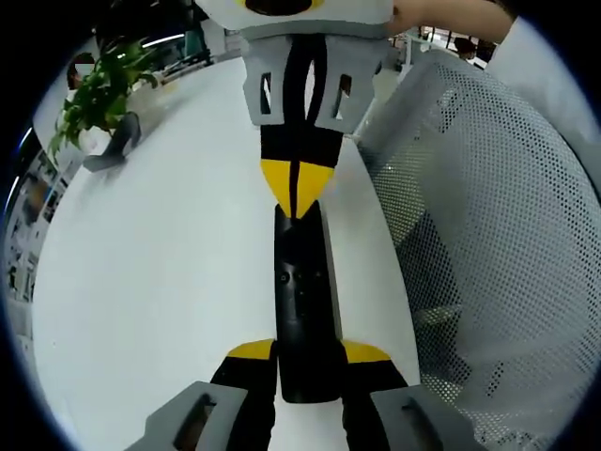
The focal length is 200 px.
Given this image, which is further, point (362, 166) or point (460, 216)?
point (362, 166)

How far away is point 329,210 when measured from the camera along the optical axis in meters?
0.174

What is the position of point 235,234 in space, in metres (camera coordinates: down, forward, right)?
(-0.006, 0.164, -0.066)

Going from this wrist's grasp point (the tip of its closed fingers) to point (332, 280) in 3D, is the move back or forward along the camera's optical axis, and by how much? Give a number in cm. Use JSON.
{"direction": "forward", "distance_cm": 2.1}

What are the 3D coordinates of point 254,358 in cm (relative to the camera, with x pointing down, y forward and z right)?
(5.5, 7.8, -2.6)

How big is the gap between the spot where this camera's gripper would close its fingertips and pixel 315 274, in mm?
29

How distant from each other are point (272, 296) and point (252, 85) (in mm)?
141

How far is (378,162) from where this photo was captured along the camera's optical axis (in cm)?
20.6

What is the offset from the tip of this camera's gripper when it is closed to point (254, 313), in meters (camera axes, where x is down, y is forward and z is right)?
(0.002, 0.010, -0.038)

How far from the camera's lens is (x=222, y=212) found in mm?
176

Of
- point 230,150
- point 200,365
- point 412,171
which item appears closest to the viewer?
point 200,365

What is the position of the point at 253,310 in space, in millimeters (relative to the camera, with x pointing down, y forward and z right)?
(50, 135, -43)

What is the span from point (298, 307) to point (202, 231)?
0.118 metres

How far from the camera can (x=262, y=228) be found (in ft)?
0.547

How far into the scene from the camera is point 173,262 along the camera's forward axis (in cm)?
15.2

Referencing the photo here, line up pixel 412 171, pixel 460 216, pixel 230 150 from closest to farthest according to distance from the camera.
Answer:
pixel 460 216
pixel 412 171
pixel 230 150

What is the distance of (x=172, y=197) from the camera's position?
7.48 inches

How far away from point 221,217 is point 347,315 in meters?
0.140

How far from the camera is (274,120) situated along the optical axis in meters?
0.095

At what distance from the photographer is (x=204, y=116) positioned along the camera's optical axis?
0.289 m

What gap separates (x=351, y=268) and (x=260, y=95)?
0.134m

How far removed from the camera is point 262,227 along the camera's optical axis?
0.167m

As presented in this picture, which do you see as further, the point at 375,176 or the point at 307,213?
the point at 375,176

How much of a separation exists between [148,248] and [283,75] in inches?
7.95

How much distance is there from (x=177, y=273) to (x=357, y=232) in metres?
0.163

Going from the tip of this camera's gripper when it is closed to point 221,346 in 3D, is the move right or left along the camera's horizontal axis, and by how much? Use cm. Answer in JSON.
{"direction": "left", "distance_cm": 6.4}

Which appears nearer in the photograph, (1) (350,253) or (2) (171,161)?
(1) (350,253)
